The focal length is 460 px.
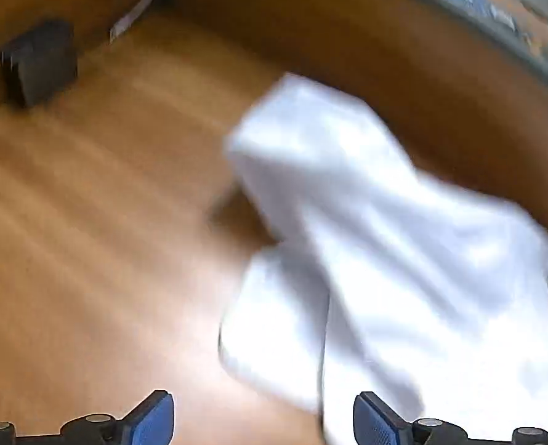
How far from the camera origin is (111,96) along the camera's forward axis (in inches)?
12.57

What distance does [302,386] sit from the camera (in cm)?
23.5

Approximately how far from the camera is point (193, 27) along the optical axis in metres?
0.396

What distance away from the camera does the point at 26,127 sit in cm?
29.0

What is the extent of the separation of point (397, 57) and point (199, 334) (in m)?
0.262

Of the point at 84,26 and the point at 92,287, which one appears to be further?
the point at 84,26

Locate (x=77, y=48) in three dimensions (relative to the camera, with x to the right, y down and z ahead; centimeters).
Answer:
(-16.3, -15.1, 34.3)

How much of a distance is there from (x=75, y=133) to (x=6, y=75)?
84 millimetres

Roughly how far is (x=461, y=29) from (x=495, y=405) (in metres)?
0.262

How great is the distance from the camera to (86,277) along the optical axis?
24.1 centimetres

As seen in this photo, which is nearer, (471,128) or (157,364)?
(157,364)

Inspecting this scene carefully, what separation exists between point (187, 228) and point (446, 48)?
23.4 cm

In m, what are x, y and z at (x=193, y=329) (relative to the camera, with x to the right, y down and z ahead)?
(-0.043, 0.057, 0.240)

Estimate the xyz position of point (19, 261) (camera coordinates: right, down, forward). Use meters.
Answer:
(-0.146, 0.019, 0.235)

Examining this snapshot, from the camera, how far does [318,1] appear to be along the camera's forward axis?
347 millimetres

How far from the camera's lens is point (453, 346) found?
9.61 inches

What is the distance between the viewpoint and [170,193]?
0.929 ft

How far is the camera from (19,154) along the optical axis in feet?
0.902

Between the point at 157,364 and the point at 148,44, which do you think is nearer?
the point at 157,364

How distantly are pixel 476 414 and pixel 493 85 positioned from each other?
24.0 centimetres

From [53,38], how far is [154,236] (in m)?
0.183
